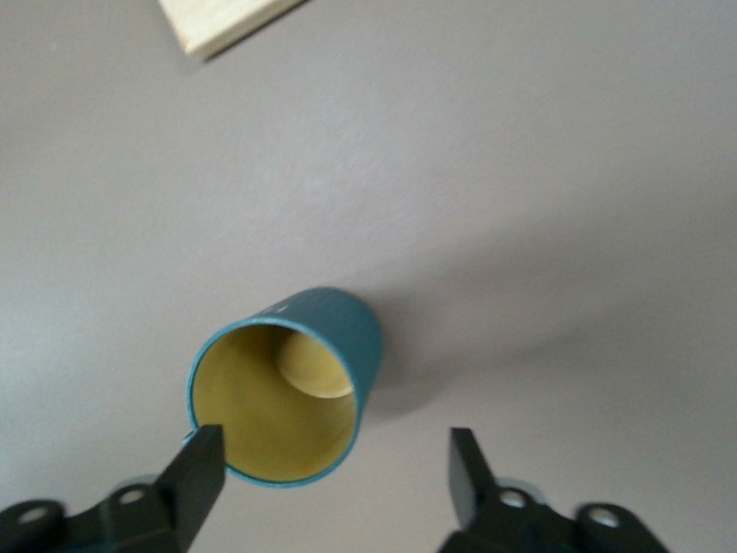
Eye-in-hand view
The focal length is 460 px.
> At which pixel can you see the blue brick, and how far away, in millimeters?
I'd need a view that shows the blue brick, and this one doesn't.
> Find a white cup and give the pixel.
I can't answer that: there isn't a white cup in the photo.
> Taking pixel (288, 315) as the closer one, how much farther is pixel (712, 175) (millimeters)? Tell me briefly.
Pixel (712, 175) sits 46 millimeters further back.
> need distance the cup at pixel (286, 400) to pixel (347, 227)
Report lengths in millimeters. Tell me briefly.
Approximately 111 millimeters.
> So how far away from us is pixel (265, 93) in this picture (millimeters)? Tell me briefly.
Roughly 279 millimeters.
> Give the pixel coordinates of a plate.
I can't see the plate here.
